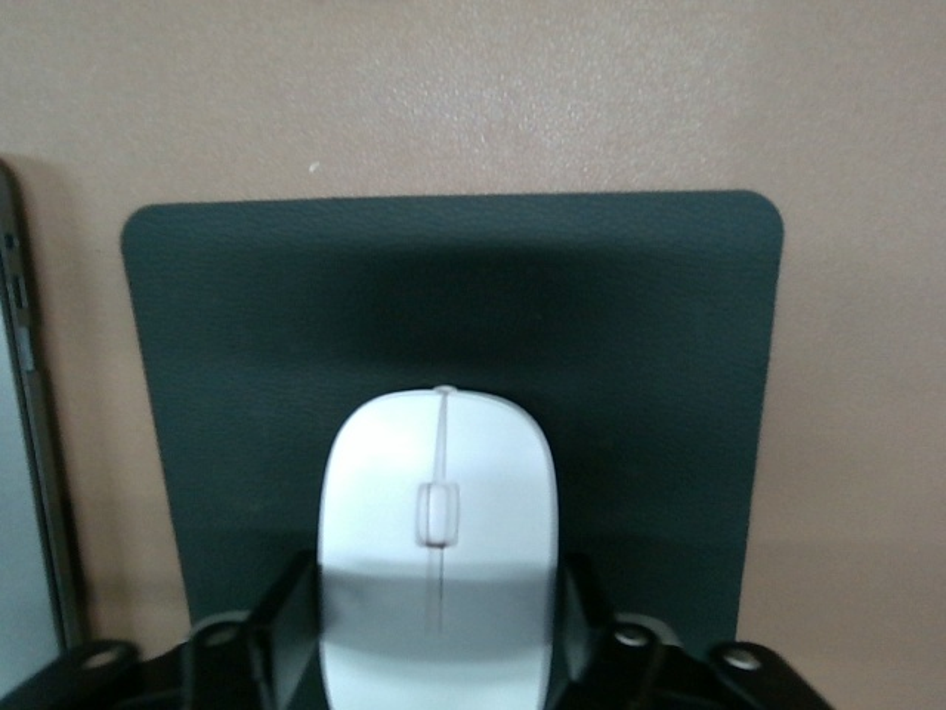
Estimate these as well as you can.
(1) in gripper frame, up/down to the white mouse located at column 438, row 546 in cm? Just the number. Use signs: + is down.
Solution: -1.9
